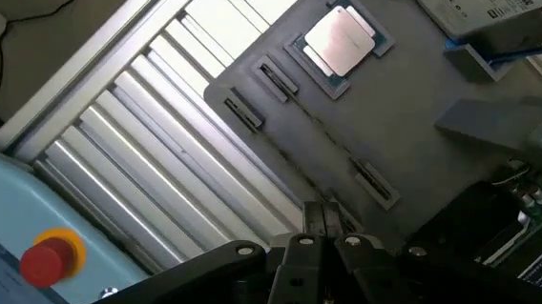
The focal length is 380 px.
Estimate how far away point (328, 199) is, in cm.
29.3
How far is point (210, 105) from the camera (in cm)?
29.4
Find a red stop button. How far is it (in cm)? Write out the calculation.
Pixel: (48, 262)
Edges: (38, 244), (58, 279)
Size in pixels = √((58 − 38)² + (279 − 244)²) = 40 px
Actual size ≈ 2.6 cm
Distance = focal length × actual size / size in pixels = 380 × 2.6 / 40 = 24.7 cm
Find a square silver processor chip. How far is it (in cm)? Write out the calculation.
Pixel: (341, 40)
Edges: (316, 63), (362, 19)
Size in pixels = √((362 − 316)² + (63 − 19)²) = 64 px
Actual size ≈ 4.8 cm
Distance = focal length × actual size / size in pixels = 380 × 4.8 / 64 = 28.5 cm
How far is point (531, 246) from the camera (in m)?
0.292
